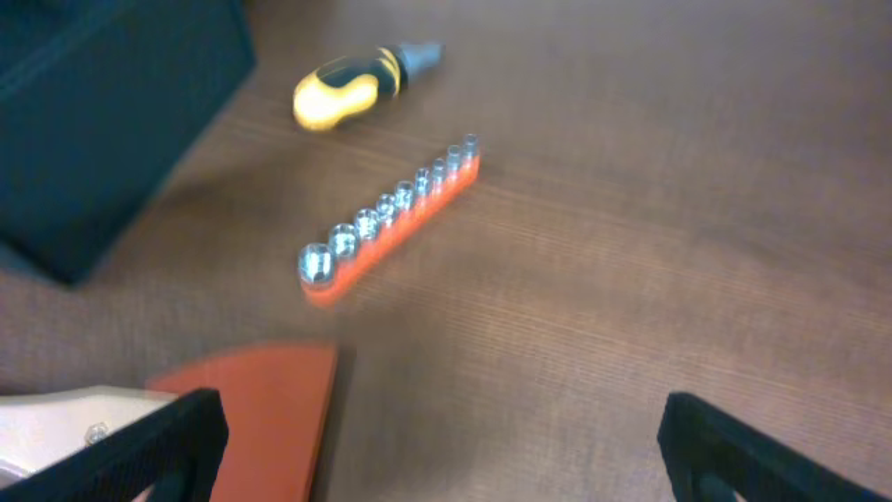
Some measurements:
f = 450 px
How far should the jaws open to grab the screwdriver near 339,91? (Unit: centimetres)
3 centimetres
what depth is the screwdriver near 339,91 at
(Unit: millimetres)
253 millimetres
